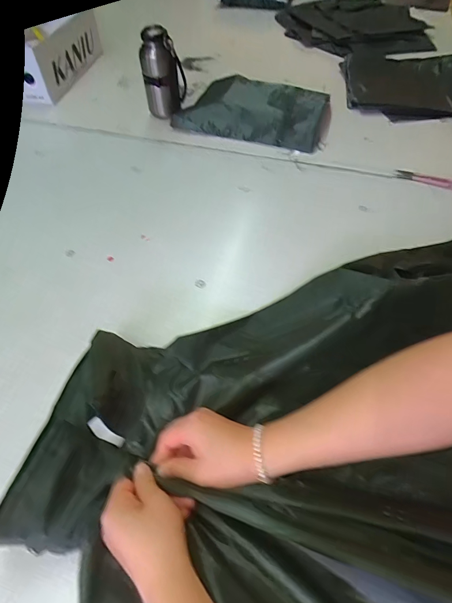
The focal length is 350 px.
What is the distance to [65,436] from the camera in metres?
0.346

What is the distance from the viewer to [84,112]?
2.789 ft

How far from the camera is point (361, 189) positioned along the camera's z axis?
0.674m

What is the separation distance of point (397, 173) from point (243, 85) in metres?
0.406

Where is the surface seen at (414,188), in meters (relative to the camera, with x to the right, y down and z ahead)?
(0.352, -0.212, 0.656)

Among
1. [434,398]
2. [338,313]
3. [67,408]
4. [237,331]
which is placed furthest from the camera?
[237,331]

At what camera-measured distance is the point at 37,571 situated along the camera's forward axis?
0.322 meters

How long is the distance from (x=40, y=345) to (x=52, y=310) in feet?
0.181

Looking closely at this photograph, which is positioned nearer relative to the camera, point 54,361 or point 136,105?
point 54,361

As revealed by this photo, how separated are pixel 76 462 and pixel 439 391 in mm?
328

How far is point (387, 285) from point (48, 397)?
43.1 cm

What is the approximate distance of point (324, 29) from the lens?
111.1 centimetres

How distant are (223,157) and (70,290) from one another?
42.1cm

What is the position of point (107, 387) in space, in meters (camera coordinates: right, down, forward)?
(-0.132, 0.095, 0.390)

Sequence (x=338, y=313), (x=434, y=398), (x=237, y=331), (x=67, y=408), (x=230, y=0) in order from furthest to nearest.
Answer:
(x=230, y=0), (x=237, y=331), (x=338, y=313), (x=67, y=408), (x=434, y=398)

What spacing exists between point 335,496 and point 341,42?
1.321 metres

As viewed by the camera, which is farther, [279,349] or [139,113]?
[139,113]

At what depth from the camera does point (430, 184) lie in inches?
25.46

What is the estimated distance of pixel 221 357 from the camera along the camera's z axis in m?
0.445

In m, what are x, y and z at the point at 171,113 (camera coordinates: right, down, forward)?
(-0.125, -0.432, 0.806)

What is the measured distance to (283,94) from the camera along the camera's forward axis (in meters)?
0.763

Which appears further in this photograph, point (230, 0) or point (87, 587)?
point (230, 0)

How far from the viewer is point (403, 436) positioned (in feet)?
0.936
